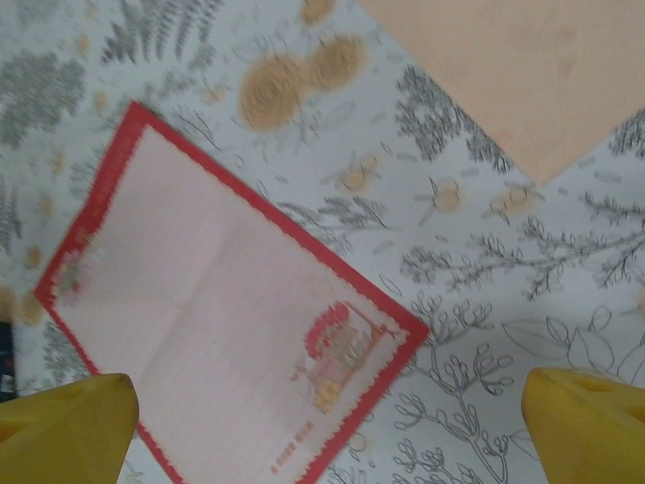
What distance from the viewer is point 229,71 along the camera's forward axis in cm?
24.5

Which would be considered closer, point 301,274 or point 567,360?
point 567,360

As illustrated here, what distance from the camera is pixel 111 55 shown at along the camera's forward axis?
0.970 ft

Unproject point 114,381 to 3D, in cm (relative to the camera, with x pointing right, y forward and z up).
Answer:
(-4.6, 8.6, -3.1)

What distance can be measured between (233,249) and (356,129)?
3.82 inches

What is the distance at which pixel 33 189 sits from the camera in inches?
12.64

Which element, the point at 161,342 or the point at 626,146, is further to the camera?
the point at 161,342

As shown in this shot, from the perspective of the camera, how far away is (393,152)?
0.20m

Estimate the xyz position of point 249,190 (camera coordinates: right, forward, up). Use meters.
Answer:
(-0.044, 0.229, 0.030)

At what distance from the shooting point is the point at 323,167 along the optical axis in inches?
8.32

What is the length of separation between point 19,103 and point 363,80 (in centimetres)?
32.1

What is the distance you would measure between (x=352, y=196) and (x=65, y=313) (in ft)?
0.77

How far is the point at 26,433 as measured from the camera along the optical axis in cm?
6.6

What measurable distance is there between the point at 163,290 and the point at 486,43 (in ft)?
0.74

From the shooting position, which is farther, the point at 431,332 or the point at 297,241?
the point at 297,241

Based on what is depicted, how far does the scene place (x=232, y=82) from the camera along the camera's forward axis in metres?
0.24

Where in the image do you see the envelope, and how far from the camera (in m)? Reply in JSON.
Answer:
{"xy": [524, 71], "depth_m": 0.174}

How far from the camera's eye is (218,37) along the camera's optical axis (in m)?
0.25

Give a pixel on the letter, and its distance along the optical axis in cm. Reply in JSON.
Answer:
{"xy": [223, 334], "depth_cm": 22.7}
